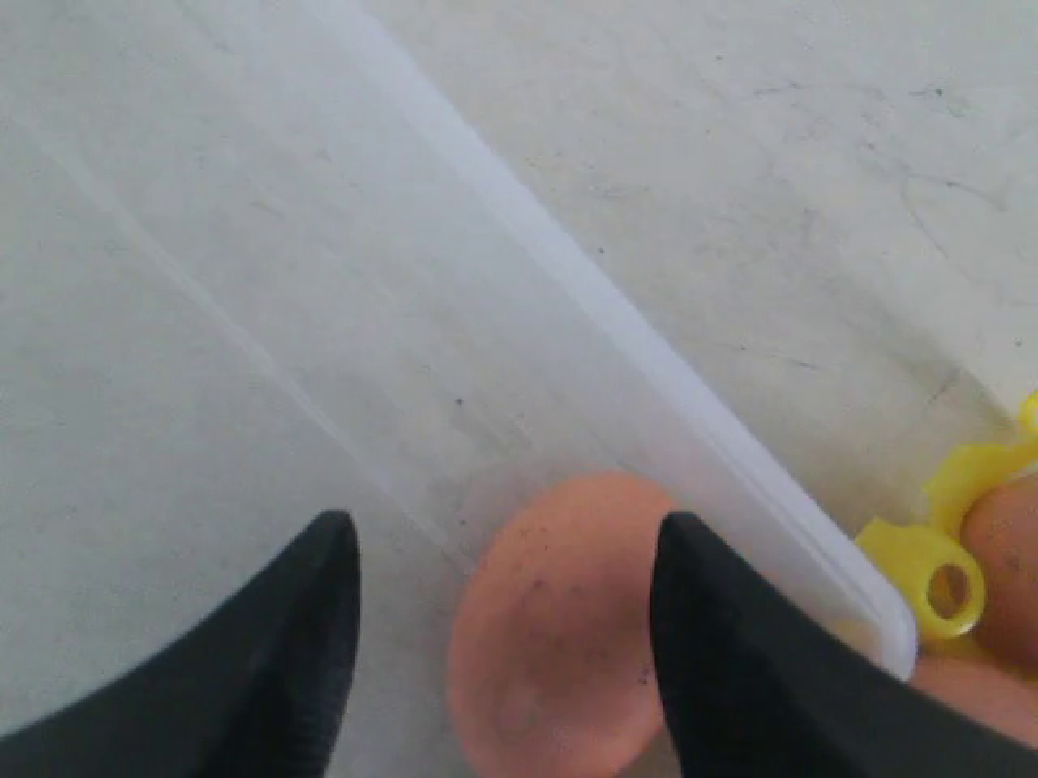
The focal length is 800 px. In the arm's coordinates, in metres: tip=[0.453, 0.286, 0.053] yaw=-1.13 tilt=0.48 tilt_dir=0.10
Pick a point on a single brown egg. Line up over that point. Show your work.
Single brown egg: pixel (552, 650)
Where the gripper would land: (495, 551)
Error right in the picture ≈ 0.008 m
Error up in the picture ≈ -0.014 m
Picture right, in the arm's axes = (cos(yaw), sin(yaw)) = (cos(-1.13), sin(-1.13)) = (0.427, -0.904)
Picture up, in the arm's axes = (-sin(yaw), cos(yaw)) = (0.904, 0.427)
Move = error right × picture right + error up × picture up = 0.008 × (0.427, -0.904) + (-0.014) × (0.904, 0.427) = (-0.009, -0.013) m
Target = tip + move = (0.453, 0.286) + (-0.009, -0.013) = (0.444, 0.273) m
Length of the move = √((-0.009)² + (-0.013)²) = 0.016 m
Lined up before the move (within 0.02 m)? 0.016 < 0.02, so yes
